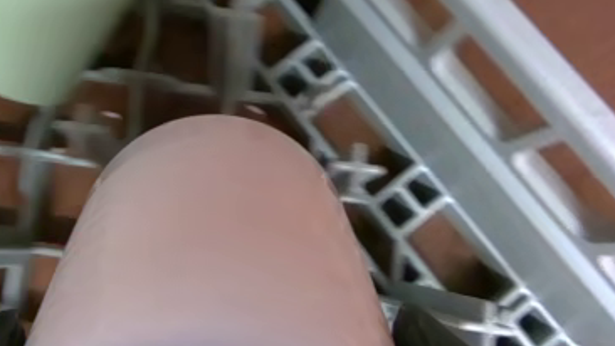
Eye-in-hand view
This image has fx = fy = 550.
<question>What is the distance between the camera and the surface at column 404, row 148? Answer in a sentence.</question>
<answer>The surface at column 404, row 148 is at a depth of 231 mm.</answer>
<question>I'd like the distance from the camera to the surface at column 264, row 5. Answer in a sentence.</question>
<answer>The range from the camera to the surface at column 264, row 5 is 236 mm.</answer>
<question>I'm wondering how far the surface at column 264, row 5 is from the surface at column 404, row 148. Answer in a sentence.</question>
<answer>The surface at column 404, row 148 and the surface at column 264, row 5 sit about 85 mm from each other.</answer>
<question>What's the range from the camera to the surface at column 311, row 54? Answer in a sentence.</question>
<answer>Measured from the camera, the surface at column 311, row 54 is 231 mm away.</answer>
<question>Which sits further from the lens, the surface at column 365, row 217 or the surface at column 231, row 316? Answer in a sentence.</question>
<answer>Of the surface at column 231, row 316 and the surface at column 365, row 217, the more remote from the camera is the surface at column 365, row 217.</answer>
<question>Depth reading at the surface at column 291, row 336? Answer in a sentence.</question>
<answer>Along the camera's viewing axis, the surface at column 291, row 336 is 74 mm out.</answer>
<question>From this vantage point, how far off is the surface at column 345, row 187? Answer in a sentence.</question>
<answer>The camera's distance to the surface at column 345, row 187 comes out to 224 mm.</answer>
